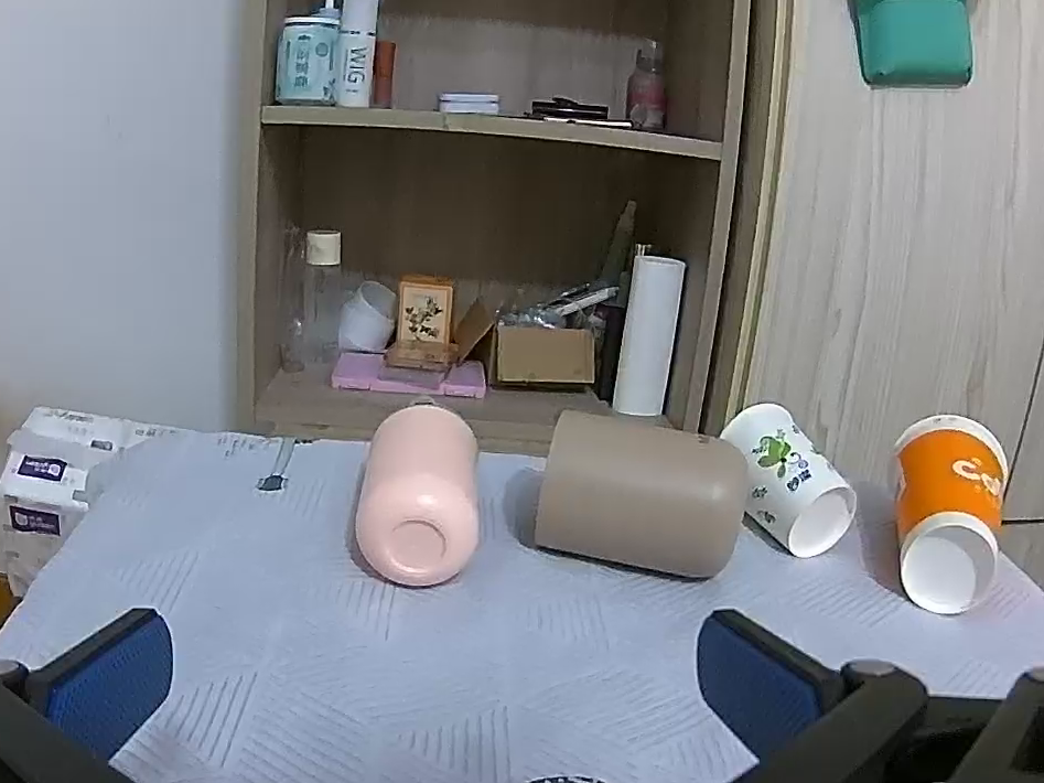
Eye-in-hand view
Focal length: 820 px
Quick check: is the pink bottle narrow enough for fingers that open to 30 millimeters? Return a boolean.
false
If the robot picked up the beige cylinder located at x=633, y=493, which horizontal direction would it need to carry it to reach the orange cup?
right
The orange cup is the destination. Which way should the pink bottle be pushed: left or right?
right
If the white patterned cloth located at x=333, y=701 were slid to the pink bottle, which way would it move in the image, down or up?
up
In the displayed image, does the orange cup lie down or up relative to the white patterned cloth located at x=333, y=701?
up
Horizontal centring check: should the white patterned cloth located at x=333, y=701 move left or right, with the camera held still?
right
